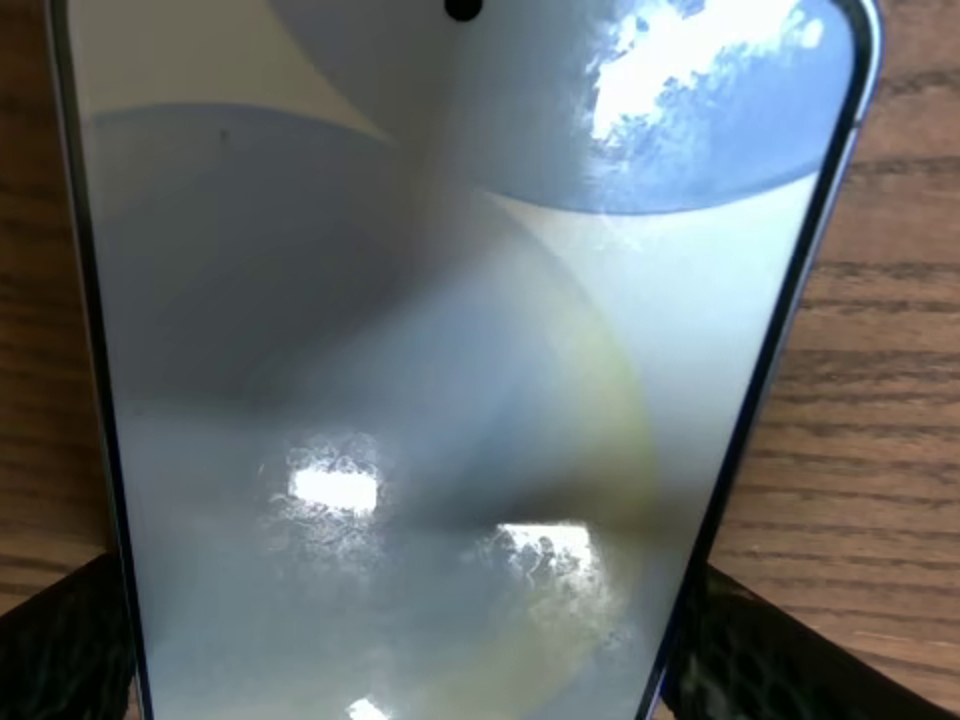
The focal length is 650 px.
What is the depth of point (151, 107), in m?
0.062
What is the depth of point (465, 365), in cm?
7.3
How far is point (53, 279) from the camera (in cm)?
8.0
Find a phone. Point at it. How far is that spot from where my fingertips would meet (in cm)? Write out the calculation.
Where the fingertips would meet: at (404, 591), depth ≈ 9.5 cm
Phone: at (453, 211), depth ≈ 6.5 cm
Forward = object depth - fingertip depth = 6.5 - 9.5 = -3.0 cm
Right of the fingertips ≈ 0.5 cm
Down from the fingertips ≈ -4.9 cm
Straight-line distance = sqrt(forward^2 + right^2 + down^2) = sqrt((-3.0)^2 + 0.5^2 + (-4.9)^2) = 5.8 cm
